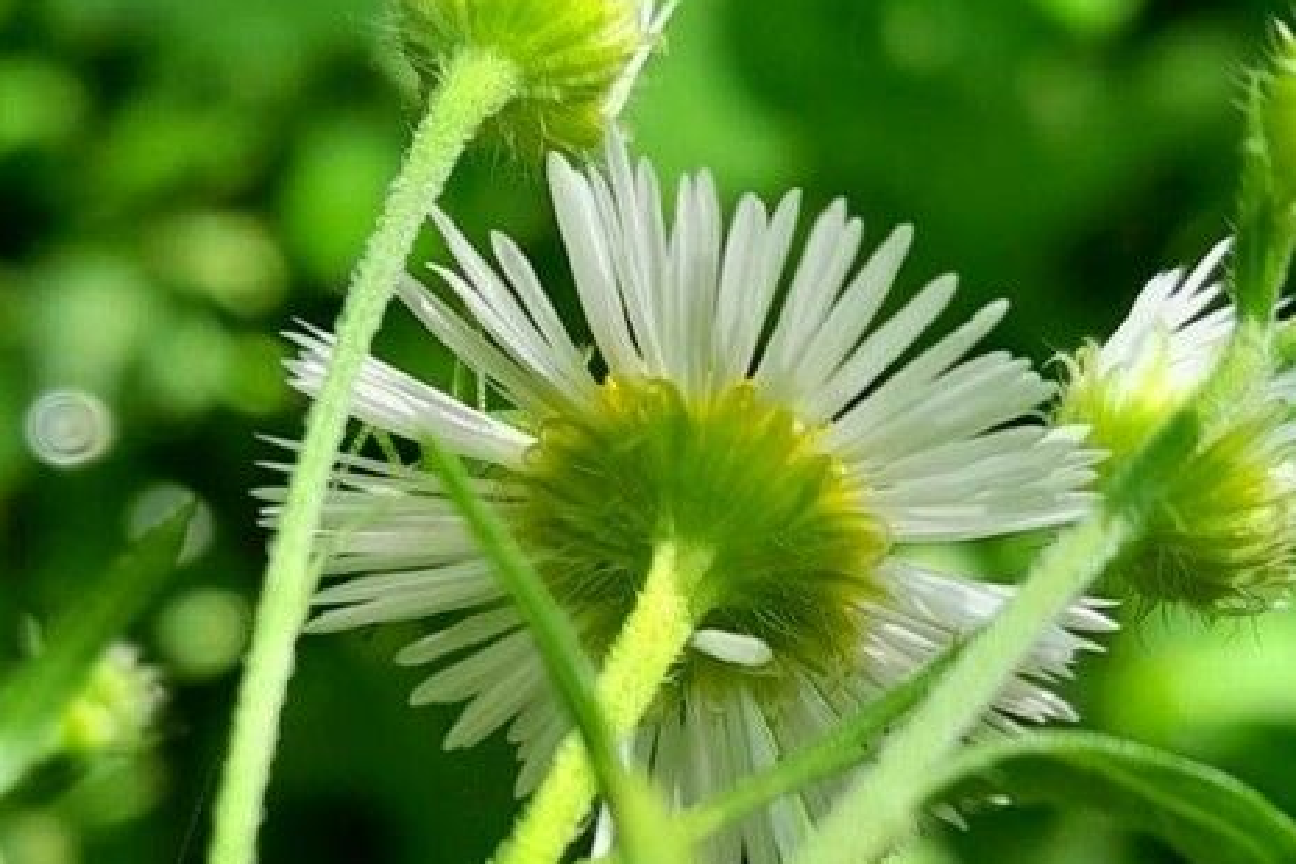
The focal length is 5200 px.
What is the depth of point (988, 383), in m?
0.114
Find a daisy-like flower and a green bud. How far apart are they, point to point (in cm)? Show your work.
Daisy-like flower: pixel (709, 472), depth ≈ 11.7 cm
Green bud: pixel (1230, 466), depth ≈ 11.6 cm
Gap in the image plane ≈ 1.2 cm
Depth gap = 11.7 − 11.6 = 0.1 cm
Total distance = √(gap in the image plane² + depth gap²) = √(1.2² + 0.1²) = 1.2 cm
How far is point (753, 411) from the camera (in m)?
0.117
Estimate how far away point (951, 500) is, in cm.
11.5
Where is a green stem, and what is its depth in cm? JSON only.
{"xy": [277, 639], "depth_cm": 10.6}
